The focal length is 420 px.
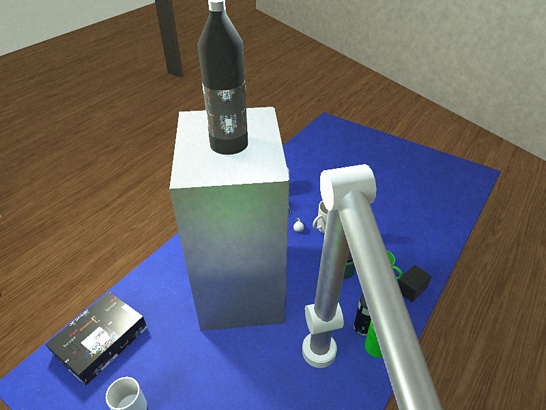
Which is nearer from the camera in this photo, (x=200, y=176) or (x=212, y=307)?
(x=200, y=176)

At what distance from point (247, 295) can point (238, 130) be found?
452 mm

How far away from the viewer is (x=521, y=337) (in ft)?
6.742

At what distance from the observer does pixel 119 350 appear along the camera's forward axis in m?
1.145

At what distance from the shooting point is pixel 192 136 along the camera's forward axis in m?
0.996

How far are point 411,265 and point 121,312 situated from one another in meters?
0.909

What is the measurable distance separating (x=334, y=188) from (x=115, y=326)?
78.9 cm

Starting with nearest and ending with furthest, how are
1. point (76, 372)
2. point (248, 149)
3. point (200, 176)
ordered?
1. point (200, 176)
2. point (248, 149)
3. point (76, 372)

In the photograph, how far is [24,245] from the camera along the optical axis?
2516 millimetres

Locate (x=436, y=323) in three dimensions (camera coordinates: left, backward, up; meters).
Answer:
(-0.822, -2.113, -0.595)

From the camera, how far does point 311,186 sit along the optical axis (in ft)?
5.540

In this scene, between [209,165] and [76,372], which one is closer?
[209,165]

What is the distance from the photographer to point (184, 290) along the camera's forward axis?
1.313m

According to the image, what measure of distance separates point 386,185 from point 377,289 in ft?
3.722

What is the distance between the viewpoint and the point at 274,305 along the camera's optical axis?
1.160m

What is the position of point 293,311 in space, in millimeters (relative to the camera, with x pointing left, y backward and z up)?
(-62, -1254, -317)

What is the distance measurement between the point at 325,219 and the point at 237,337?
500mm

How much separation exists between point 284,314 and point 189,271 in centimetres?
33.1

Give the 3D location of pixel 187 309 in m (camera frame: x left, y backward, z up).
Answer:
(0.257, -1.261, -0.312)

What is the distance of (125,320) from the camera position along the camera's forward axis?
1164mm

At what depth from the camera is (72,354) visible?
109.0cm

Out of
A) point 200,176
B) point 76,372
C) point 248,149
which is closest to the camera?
point 200,176
